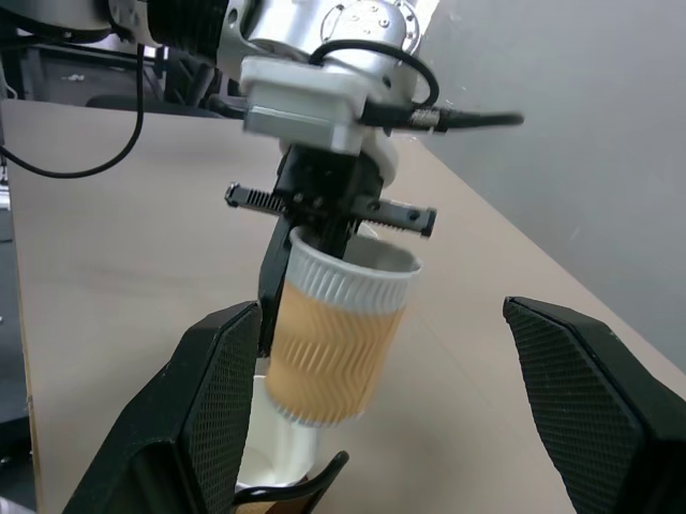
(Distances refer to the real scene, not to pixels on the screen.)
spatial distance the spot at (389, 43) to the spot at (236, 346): 0.18m.
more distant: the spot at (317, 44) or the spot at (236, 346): The spot at (317, 44).
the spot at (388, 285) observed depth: 0.19m.
